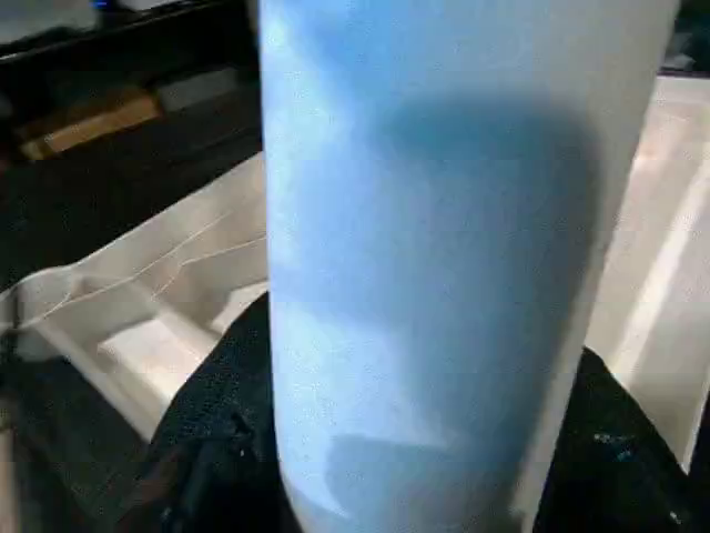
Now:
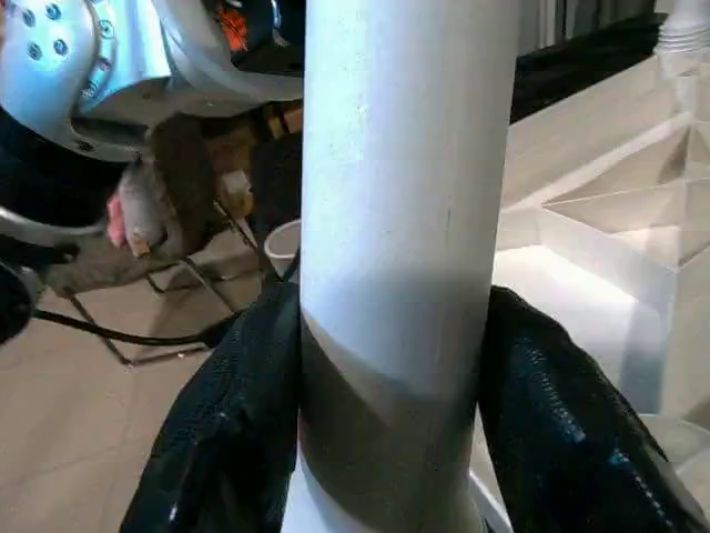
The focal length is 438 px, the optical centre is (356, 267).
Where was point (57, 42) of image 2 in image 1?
out of view
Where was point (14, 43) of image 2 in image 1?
out of view
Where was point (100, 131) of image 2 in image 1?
out of view
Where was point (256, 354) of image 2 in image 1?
on the gripper
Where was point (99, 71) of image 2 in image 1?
out of view
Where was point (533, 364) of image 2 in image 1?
on the gripper
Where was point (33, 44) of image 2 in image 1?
out of view
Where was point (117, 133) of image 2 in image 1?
out of view
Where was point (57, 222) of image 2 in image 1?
out of view
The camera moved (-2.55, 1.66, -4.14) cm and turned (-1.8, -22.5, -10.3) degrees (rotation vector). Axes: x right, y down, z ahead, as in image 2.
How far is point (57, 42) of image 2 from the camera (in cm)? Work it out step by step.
Match in image 1: out of view, so can't triangulate
Depth ~ 16.9 cm
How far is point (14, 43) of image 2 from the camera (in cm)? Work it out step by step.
Match in image 1: out of view, so can't triangulate
Depth ~ 17.2 cm
